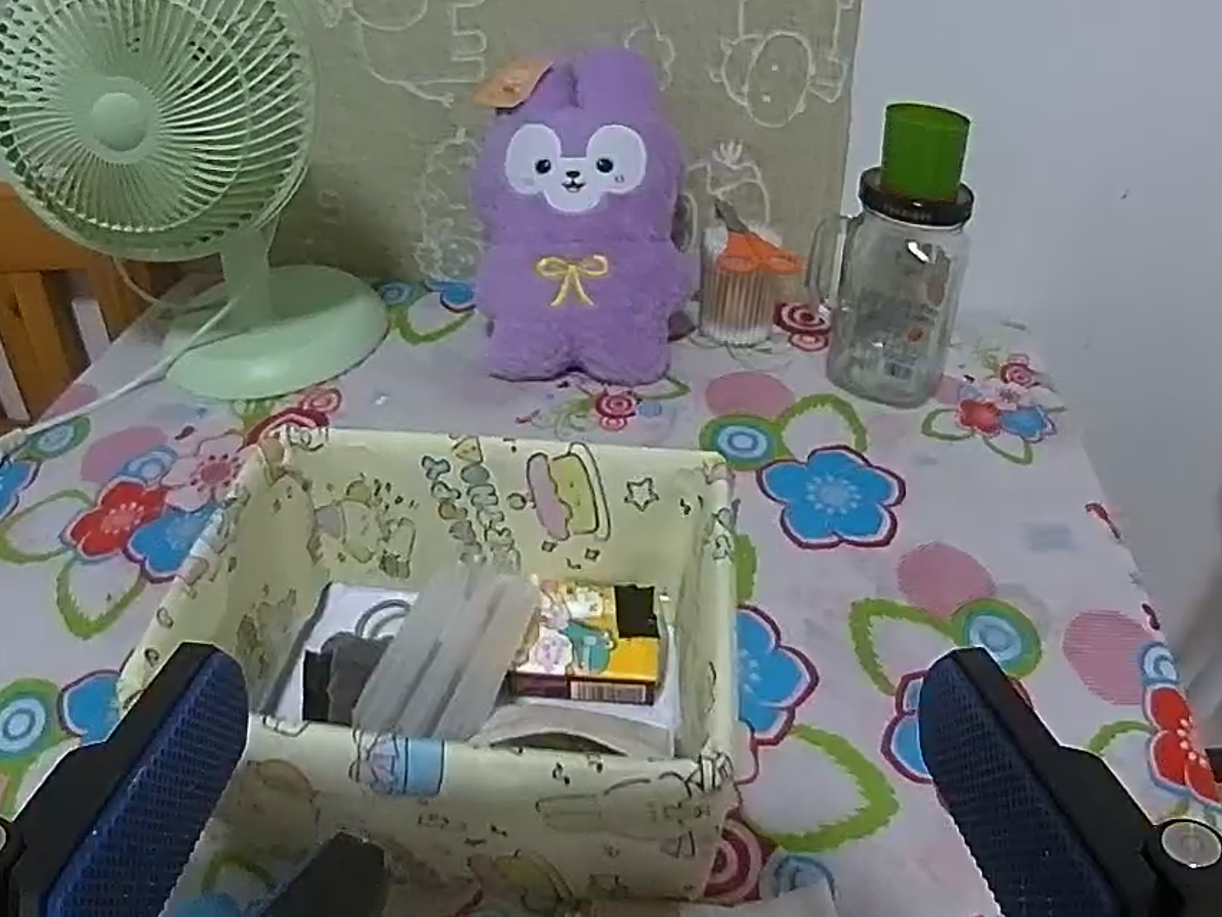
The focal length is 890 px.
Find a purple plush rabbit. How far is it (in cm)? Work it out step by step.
Location: (584, 279)
Opposite edges: (481, 219), (672, 214)
Size in the image = sqrt((672 - 481)**2 + (219 - 214)**2) = 191 px
Actual size ~ 12.5 cm
Depth = focal length * actual size / size in the image = 890 * 12.5 / 191 = 58.2 cm
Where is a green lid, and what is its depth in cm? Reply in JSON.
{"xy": [928, 143], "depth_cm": 46.7}
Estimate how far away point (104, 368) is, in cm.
60.2
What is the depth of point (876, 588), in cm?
42.0
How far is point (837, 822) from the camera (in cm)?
31.4
